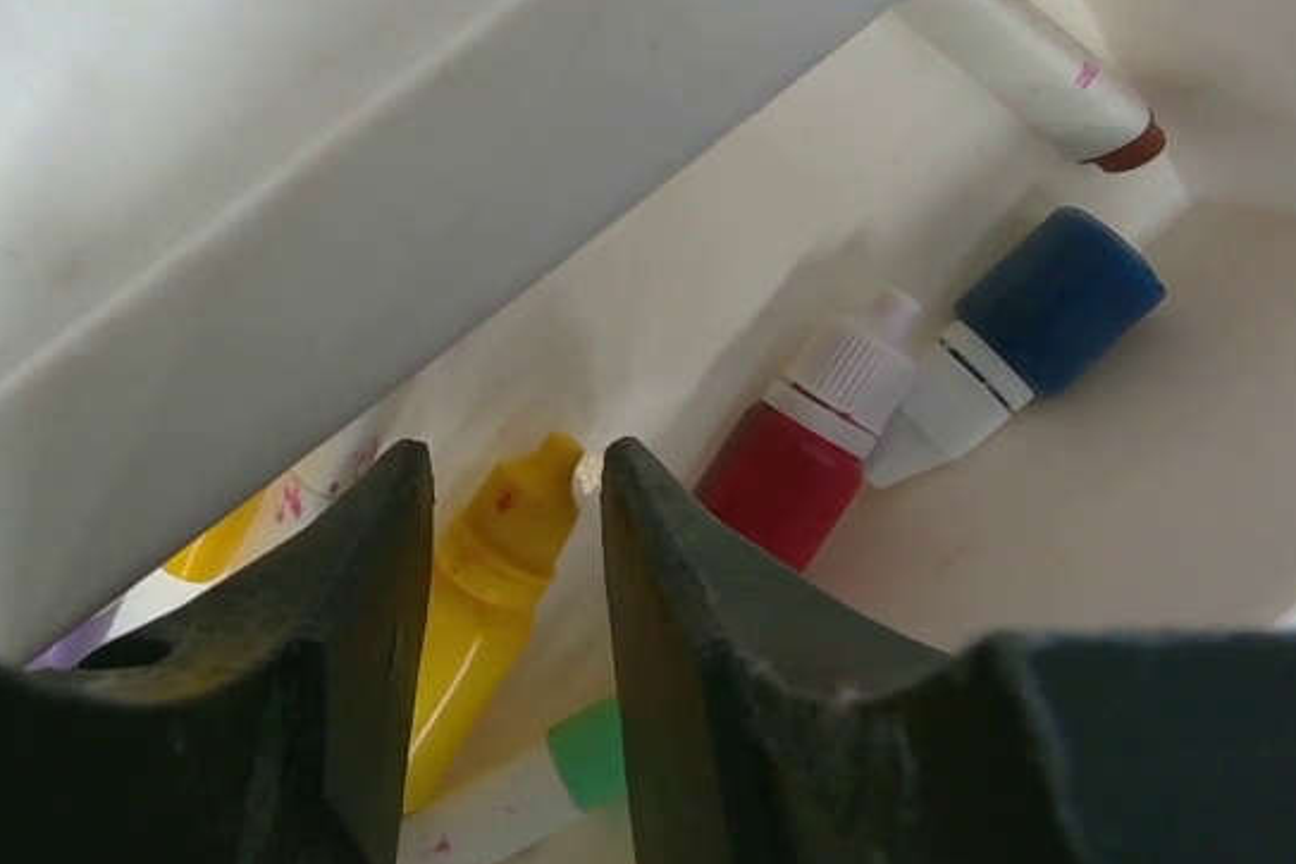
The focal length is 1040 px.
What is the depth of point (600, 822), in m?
0.151
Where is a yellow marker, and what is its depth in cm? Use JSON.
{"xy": [500, 545], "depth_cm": 14.7}
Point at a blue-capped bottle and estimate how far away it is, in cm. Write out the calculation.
Location: (1056, 304)
Endpoints: (867, 473), (1124, 241)
Apparent size = sqrt((1124 - 867)^2 + (473 - 241)^2) = 346 px
True size: about 5.0 cm
Depth = focal length * true size / apparent size = 1040 * 5.0 / 346 = 15.0 cm
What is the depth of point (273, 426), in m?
0.067
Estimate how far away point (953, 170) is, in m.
0.162
